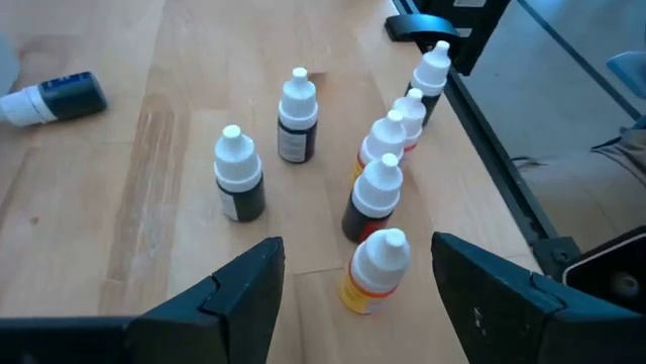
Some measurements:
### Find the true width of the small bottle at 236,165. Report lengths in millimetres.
Maybe 17 millimetres.

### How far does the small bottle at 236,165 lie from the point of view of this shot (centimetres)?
Depth: 11.7 centimetres.

